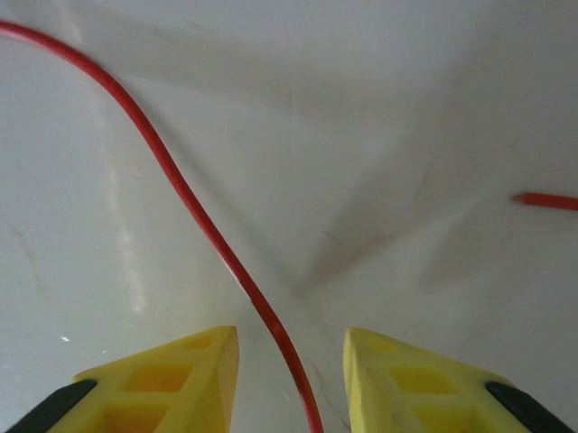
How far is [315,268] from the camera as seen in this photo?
0.313ft

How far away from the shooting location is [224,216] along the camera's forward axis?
0.092m

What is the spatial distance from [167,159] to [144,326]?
48 millimetres

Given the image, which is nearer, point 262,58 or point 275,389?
point 262,58

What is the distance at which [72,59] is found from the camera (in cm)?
8.2

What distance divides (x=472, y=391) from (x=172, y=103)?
0.284ft

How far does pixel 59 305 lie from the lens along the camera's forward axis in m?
0.097

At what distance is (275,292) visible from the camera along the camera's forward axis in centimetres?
9.7

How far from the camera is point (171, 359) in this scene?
7.2 cm

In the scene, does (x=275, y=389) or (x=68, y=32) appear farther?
(x=275, y=389)

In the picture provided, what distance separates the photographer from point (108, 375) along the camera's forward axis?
0.216 ft

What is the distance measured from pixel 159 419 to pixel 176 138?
0.061 m

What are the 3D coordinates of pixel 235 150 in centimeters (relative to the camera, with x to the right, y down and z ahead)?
(-1.3, -1.6, 8.8)

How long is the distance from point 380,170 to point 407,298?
0.120ft

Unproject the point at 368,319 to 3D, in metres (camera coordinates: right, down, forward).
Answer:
(0.023, 0.029, 0.099)

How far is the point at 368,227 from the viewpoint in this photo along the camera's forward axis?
3.66 inches
